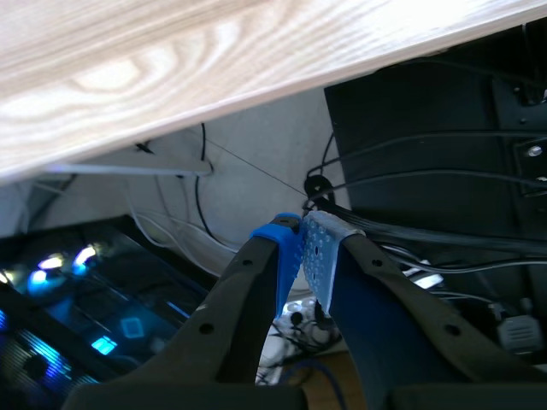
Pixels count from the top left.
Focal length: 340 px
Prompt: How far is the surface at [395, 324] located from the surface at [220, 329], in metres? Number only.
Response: 0.04

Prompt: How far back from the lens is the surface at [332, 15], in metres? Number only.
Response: 0.14

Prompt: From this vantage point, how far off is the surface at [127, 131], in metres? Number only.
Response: 0.16

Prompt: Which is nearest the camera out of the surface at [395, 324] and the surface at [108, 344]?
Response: surface at [395, 324]

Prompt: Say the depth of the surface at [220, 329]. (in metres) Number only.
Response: 0.07

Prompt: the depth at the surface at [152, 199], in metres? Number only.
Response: 0.95

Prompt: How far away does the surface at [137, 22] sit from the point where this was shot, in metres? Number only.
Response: 0.15

